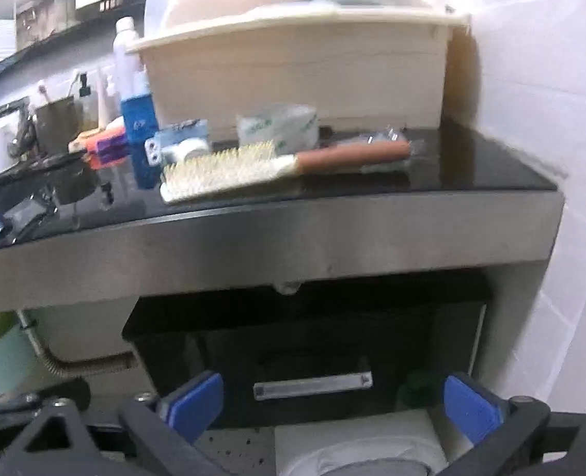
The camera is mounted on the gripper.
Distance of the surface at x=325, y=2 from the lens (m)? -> 0.449 m
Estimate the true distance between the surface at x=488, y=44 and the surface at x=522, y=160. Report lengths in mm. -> 148 mm
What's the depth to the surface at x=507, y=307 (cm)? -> 39.2 cm
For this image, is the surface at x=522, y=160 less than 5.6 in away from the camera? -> no
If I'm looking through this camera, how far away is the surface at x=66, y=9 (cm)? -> 67.5 cm
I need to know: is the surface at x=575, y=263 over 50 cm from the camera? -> no
